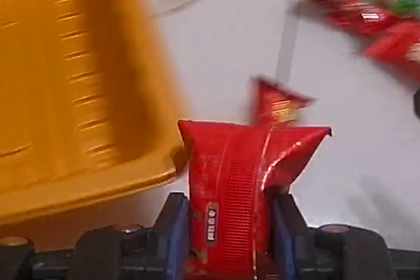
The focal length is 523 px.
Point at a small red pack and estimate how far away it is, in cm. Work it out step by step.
Position in the image: (279, 103)
Edges: (251, 100), (308, 105)
Size in pixels = √((308 - 251)² + (105 - 100)²) = 57 px
Actual size ≈ 3.1 cm
Depth = focal length · actual size / size in pixels = 523 · 3.1 / 57 = 28.4 cm
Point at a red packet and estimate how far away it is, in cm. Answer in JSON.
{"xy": [239, 189], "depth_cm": 14.1}
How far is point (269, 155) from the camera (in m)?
0.147
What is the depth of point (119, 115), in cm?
25.3
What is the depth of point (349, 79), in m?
0.308
